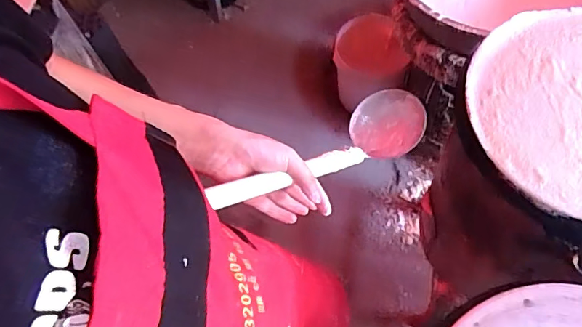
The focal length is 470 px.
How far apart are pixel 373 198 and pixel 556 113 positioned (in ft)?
3.037

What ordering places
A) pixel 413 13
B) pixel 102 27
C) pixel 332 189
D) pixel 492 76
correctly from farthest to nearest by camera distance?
pixel 332 189, pixel 102 27, pixel 413 13, pixel 492 76

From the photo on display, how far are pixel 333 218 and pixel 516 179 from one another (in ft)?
3.129

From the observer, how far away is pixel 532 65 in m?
0.697

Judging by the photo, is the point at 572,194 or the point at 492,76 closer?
the point at 572,194

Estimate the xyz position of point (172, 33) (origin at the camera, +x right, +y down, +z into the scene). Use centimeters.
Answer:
(-51.1, -56.8, 206.4)

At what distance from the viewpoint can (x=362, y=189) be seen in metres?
1.565

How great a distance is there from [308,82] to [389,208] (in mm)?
628

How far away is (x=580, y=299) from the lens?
53.1cm

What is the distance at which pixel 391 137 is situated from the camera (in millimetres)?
583

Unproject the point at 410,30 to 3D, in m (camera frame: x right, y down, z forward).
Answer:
(0.291, -0.323, 1.111)

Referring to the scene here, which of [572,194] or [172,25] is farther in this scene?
[172,25]

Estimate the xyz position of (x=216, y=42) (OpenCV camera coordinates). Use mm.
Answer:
(-311, -510, 1984)

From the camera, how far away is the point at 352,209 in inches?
60.63

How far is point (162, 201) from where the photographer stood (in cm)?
30.4

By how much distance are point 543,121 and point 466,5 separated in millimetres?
543

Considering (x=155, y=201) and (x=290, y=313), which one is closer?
(x=155, y=201)

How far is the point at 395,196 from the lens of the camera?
60.80 inches

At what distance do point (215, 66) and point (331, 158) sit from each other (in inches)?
61.00

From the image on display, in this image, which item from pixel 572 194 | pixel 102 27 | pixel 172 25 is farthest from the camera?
pixel 172 25

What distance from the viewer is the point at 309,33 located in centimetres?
188.9

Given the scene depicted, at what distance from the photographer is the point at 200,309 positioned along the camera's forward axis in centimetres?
33.2

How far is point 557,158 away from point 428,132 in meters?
0.865
